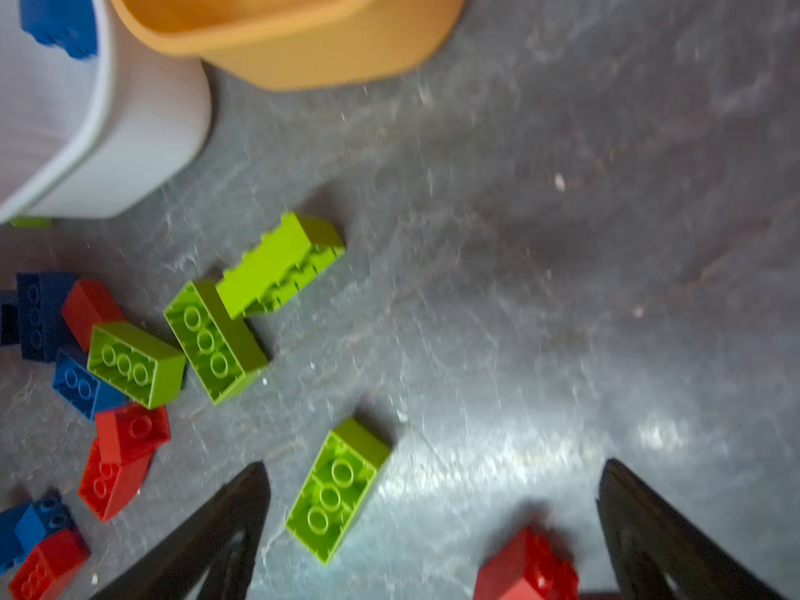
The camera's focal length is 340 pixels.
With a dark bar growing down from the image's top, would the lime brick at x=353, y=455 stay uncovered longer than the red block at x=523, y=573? No
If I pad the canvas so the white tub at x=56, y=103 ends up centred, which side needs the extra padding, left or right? Left
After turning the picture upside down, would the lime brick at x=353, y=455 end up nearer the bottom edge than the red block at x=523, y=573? Yes
